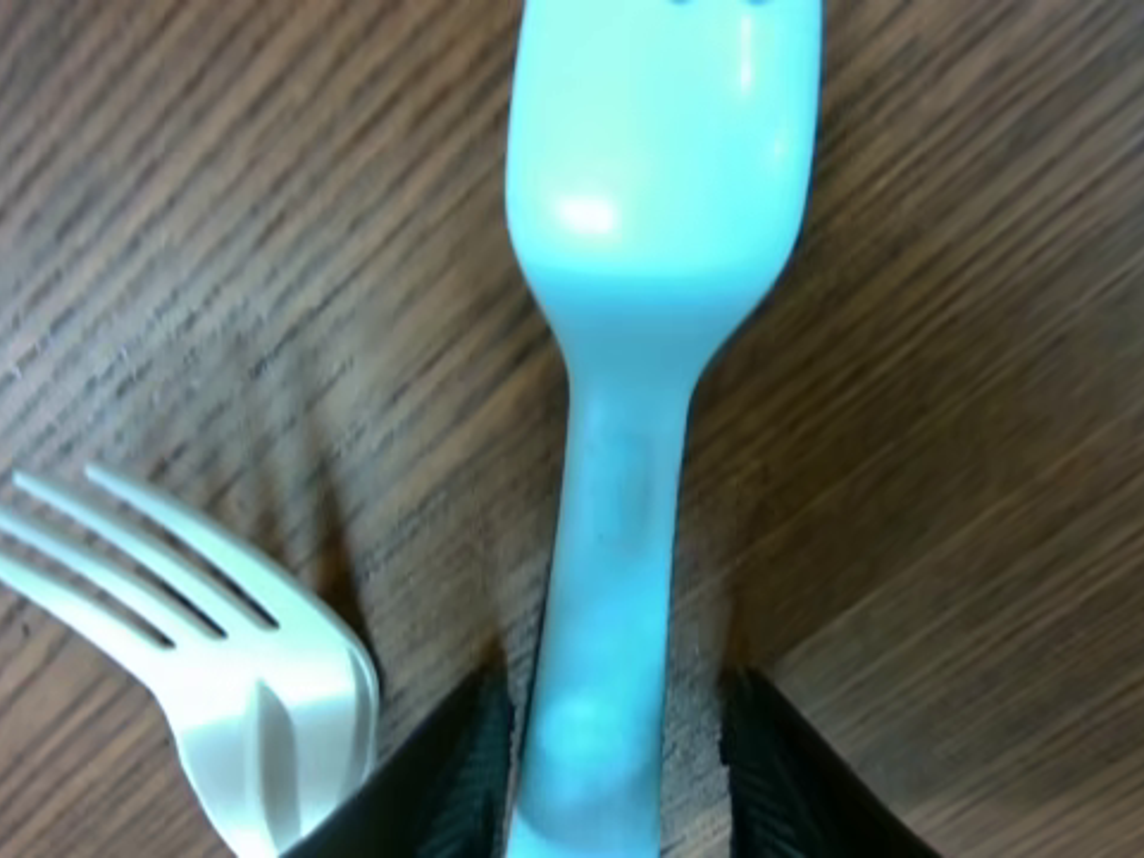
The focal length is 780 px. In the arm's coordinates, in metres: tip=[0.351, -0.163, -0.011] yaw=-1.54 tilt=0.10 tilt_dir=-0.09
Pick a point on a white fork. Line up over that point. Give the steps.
White fork: pixel (265, 687)
Where the gripper would land: (616, 704)
Error right in the picture ≈ -0.042 m
Error up in the picture ≈ 0.003 m
Picture right, in the arm's axes = (cos(yaw), sin(yaw)) = (cos(-1.54), sin(-1.54)) = (0.031, -1.000)
Picture up, in the arm's axes = (-sin(yaw), cos(yaw)) = (1.000, 0.031)
Move = error right · picture right + error up · picture up = -0.042 · (0.031, -1.000) + 0.003 · (1.000, 0.031) = (0.002, 0.042) m
Goal = tip + move = (0.351, -0.163) + (0.002, 0.042) = (0.353, -0.121) m
Length of the move = √(0.002² + 0.042²) = 0.042 m
Lined up before moving (within 0.02 m)? 0.042 ≥ 0.02, so no
